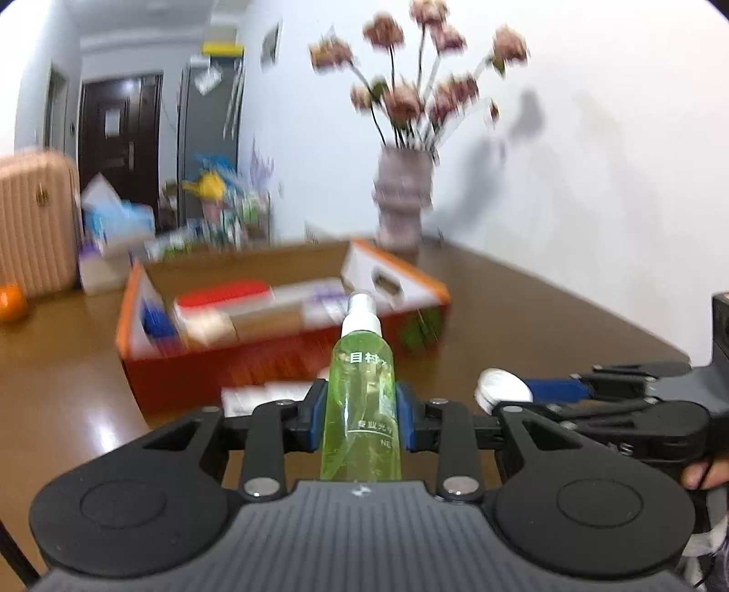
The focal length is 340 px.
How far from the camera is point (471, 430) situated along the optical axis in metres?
0.084

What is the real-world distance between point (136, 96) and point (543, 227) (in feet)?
15.640

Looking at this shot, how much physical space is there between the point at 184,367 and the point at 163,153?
4.612m

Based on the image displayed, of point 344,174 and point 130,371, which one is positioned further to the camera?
point 344,174

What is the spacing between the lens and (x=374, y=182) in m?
0.732

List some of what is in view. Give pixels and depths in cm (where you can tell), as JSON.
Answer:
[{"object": "beige suitcase", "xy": [33, 223]}, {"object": "cap", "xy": [501, 387], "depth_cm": 23.0}, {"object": "open red-orange cardboard box", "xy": [291, 359], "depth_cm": 27.9}, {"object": "green spray bottle", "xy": [361, 391], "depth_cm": 12.9}]

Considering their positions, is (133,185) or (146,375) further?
(133,185)

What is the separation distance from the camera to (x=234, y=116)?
2.520 m

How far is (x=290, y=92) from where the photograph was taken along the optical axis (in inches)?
64.88

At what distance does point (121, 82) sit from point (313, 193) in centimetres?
384.9

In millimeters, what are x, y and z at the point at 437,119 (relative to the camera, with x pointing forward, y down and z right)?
(594, -366, 146)

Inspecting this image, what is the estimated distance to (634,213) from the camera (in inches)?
18.50

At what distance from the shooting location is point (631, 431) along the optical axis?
0.119 meters

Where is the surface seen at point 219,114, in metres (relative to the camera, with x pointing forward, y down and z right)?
(2.444, -1.655, -1.253)

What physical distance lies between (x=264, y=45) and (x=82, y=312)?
2.369 meters

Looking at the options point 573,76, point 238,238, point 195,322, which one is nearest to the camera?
point 195,322

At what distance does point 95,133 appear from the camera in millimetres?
2901

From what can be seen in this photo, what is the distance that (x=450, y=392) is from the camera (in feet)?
1.031
